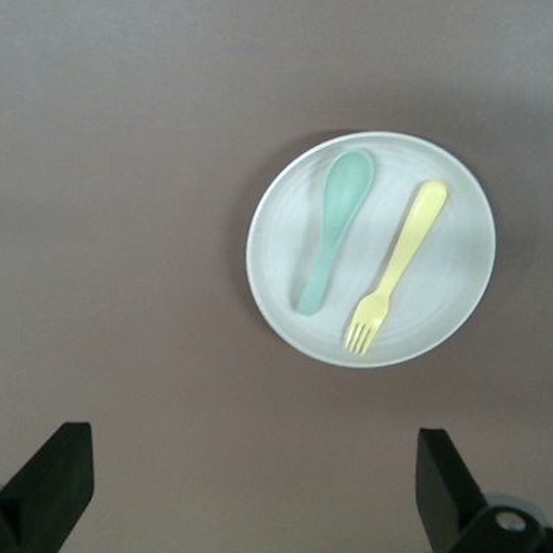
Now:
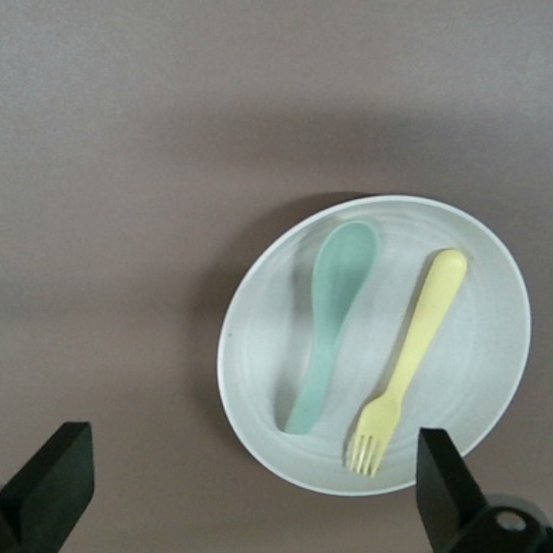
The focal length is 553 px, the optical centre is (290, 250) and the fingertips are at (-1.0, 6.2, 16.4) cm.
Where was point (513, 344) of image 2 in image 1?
[482, 262]
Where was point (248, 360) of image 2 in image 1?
[271, 252]
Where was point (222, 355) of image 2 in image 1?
[250, 246]
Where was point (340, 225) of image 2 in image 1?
[343, 152]
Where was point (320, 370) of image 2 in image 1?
[323, 267]
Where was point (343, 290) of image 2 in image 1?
[345, 206]
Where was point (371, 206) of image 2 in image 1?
[370, 140]
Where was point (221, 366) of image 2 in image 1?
[249, 254]
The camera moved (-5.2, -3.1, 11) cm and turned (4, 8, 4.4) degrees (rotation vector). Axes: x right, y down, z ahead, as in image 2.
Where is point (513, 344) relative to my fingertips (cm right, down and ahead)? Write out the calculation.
Match in image 1: (482, 262)
Lens distortion: small
Without the rotation = (482, 262) rotated by (-4, -8, -4.4) degrees = (401, 288)
Shift in x = 401 − 513 = -112 px
Pixels from centre = 401 − 290 = 111 px
Depth = (focal length × move right − pixels from centre × move ahead) ÷ shift = (553 × (-5.2) − 111 × 11) ÷ (-112) = (-2875.6 − 1221) ÷ (-112) = -4096.6 ÷ (-112) = 36.6 cm
Right of the camera ≈ 14.9 cm
Down from the camera ≈ 6.3 cm
Offset = (right, down, depth) − fingertips = (14.9, 6.3, 36.6) − (-1.0, 6.2, 16.4) = (15.9, 0.1, 20.2) cm
Between the fingers? no
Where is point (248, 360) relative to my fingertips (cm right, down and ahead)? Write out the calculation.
Match in image 1: (271, 252)
Lens distortion: small
Without the rotation = (271, 252) rotated by (-4, -8, -4.4) degrees = (194, 296)
Shift in y = 296 − 360 = -64 px
Pixels from centre = 296 − 250 = 46 px
Depth = (focal length × move down − pixels from centre × move ahead) ÷ shift = (553 × (-3.1) − 46 × 11) ÷ (-64) = (-1714.3 − 506) ÷ (-64) = -2220.3 ÷ (-64) = 34.7 cm
Right of the camera = (x − centre x) × depth ÷ focal length = (248 − 290) × 34.7 ÷ 553 = -2.6 cm
Down from the camera = (y − centre y) × depth ÷ focal length = (360 − 250) × 34.7 ÷ 553 = 6.9 cm
Offset = (right, down, depth) − fingertips = (-2.6, 6.9, 34.7) − (-1.0, 6.2, 16.4) = (-1.6, 0.7, 18.3) cm
Between the fingers? no
